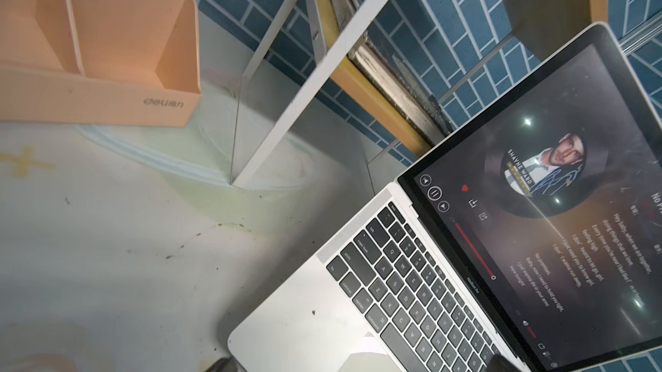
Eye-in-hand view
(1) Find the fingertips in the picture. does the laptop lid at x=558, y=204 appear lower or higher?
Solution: Higher.
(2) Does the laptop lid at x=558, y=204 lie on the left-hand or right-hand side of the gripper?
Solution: Right.
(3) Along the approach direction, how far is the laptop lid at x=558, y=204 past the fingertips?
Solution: Approximately 16.8 cm.
